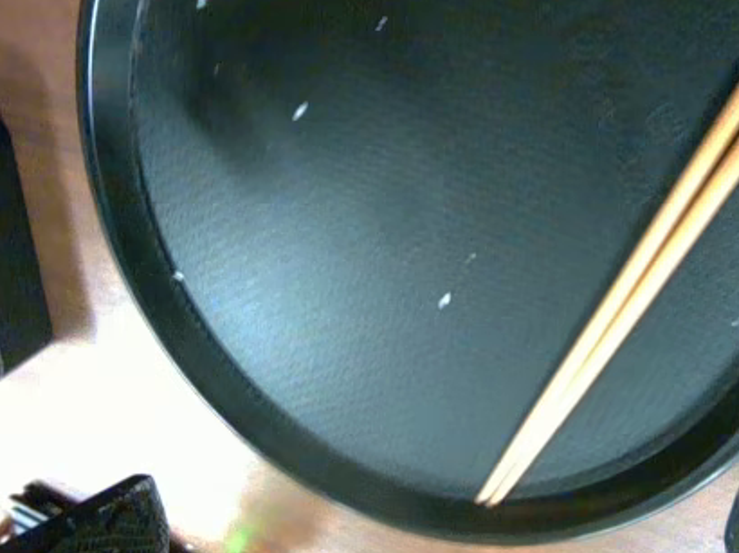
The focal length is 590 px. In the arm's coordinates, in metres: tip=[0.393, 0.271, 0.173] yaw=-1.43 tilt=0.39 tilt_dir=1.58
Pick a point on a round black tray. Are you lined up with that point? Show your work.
Round black tray: pixel (390, 145)
Spot straight below the gripper: (598, 233)
Offset right in the picture ≈ -0.099 m
Offset up in the picture ≈ 0.031 m
Picture right, in the arm's axes = (cos(yaw), sin(yaw)) = (cos(-1.43), sin(-1.43)) = (0.140, -0.990)
Picture up, in the arm's axes = (-sin(yaw), cos(yaw)) = (0.990, 0.140)
Move = offset right × picture right + offset up × picture up = -0.099 × (0.140, -0.990) + 0.031 × (0.990, 0.140) = (0.017, 0.102) m
Target = tip + move = (0.393, 0.271) + (0.017, 0.102) = (0.410, 0.373) m
Length of the move = √(0.017² + 0.102²) = 0.103 m
Lined up (within 0.02 m)? 0.103 ≥ 0.02, so no
